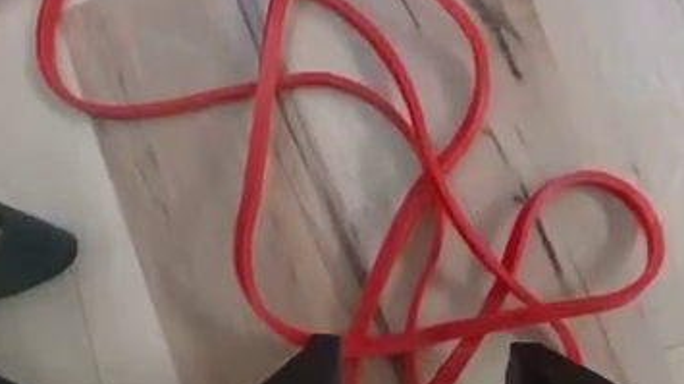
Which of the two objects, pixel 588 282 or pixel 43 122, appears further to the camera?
pixel 43 122

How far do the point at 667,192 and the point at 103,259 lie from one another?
10.7 centimetres

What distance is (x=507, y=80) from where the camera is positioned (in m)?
0.115

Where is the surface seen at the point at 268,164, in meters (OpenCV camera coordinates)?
(-0.014, -0.005, 0.121)

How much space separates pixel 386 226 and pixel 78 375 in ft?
0.224

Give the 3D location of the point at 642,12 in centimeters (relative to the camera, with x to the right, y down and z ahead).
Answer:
(5.4, -3.2, 11.2)

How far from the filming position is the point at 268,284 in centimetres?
11.9

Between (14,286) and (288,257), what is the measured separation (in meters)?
0.056

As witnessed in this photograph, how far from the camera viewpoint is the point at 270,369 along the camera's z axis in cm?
11.7

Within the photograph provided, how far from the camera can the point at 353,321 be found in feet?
0.374

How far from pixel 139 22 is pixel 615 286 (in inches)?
4.07

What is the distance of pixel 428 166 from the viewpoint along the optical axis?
0.114m

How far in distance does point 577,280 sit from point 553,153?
0.92 inches

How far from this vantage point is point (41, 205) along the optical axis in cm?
12.8

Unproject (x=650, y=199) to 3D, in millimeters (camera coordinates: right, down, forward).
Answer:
(55, 1, 109)

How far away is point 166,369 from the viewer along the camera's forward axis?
12.1cm

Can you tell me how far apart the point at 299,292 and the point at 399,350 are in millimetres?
22

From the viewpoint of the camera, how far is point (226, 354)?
0.391 ft

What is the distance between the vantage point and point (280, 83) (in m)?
0.122
